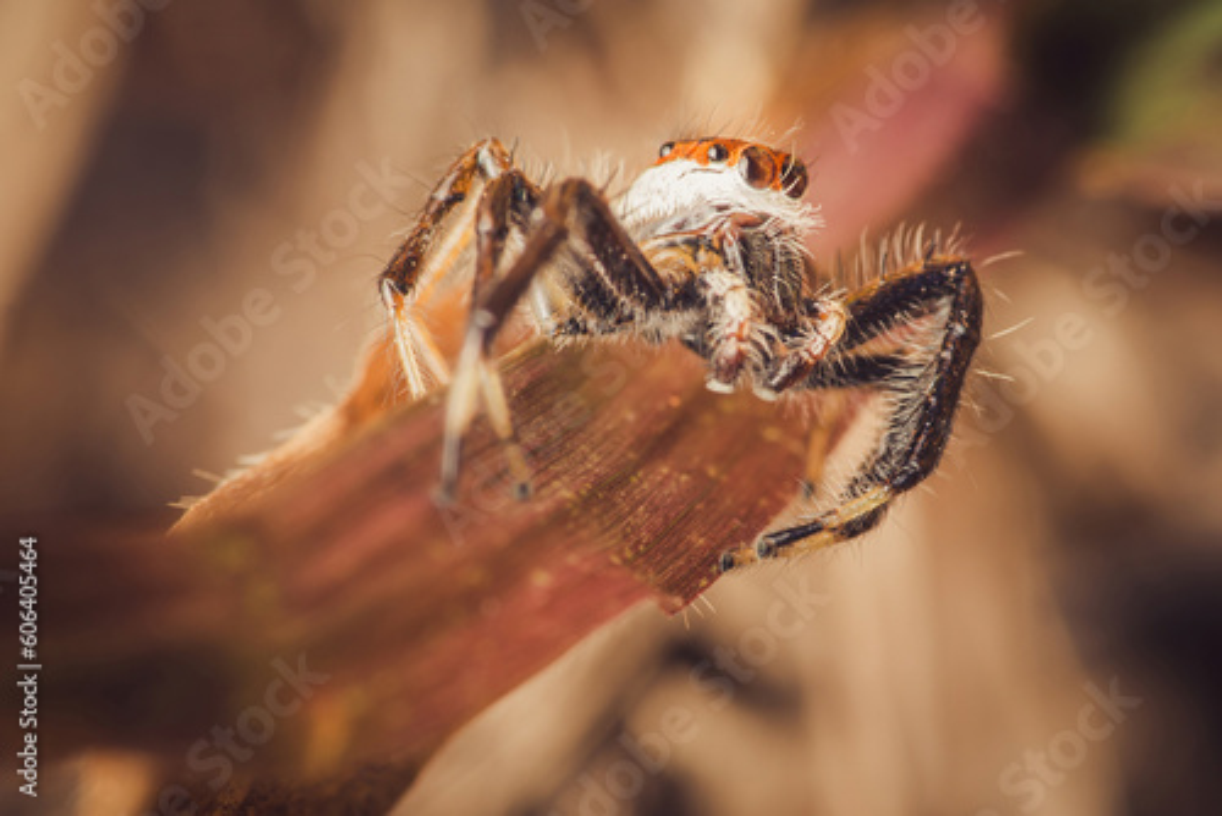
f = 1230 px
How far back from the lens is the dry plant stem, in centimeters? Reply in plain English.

Approximately 2.2 cm.

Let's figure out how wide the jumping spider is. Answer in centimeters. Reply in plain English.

1.2 cm or so.

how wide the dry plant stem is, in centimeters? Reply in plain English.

Around 0.7 cm, I'd say.

